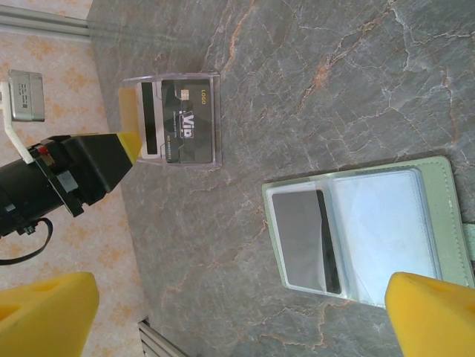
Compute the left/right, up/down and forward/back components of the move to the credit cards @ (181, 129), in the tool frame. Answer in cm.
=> 6.8 left, 2.5 down, 25.1 forward
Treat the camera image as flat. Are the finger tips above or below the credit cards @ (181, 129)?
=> below
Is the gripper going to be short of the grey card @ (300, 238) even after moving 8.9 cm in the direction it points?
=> yes
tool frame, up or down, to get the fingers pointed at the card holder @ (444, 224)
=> down
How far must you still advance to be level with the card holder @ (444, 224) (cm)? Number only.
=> 7.6
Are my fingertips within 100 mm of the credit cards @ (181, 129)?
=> no
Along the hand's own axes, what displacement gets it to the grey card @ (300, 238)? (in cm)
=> 5.2 right, 8.7 down, 13.6 forward
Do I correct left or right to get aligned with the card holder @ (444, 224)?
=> right
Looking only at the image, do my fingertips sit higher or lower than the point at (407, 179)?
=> lower
